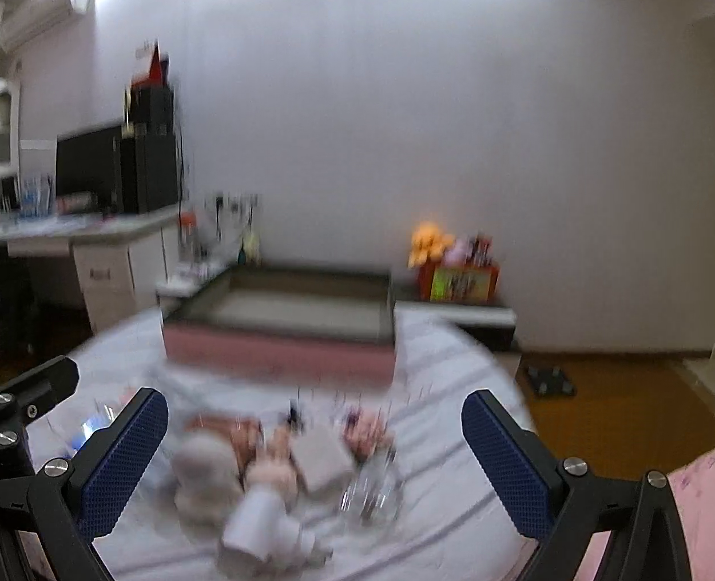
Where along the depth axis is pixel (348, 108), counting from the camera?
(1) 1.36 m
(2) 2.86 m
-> 1
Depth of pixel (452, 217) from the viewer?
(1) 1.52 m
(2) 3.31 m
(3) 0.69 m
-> 1
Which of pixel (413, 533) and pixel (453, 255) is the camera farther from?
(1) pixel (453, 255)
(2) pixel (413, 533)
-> 1
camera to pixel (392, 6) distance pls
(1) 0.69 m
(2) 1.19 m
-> 2
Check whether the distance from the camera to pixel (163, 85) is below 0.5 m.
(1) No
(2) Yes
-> 1
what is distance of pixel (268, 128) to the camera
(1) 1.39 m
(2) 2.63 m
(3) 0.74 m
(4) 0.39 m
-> 1
